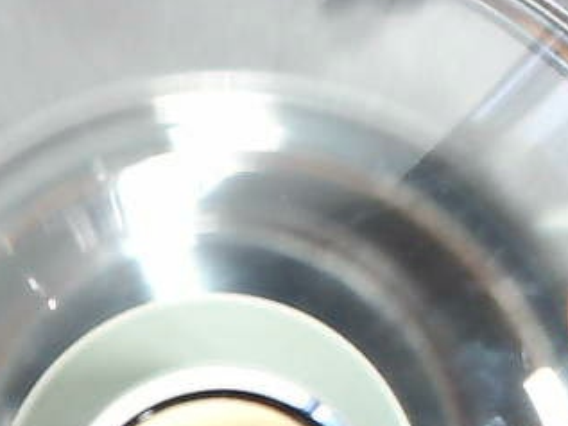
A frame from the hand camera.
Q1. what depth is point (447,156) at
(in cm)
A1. 21.9 centimetres

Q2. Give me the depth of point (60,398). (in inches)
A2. 5.5 inches

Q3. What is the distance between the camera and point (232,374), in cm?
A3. 11.3 centimetres

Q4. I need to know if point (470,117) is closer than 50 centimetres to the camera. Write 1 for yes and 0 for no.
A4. 1

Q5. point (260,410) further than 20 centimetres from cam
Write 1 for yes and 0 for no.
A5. 0

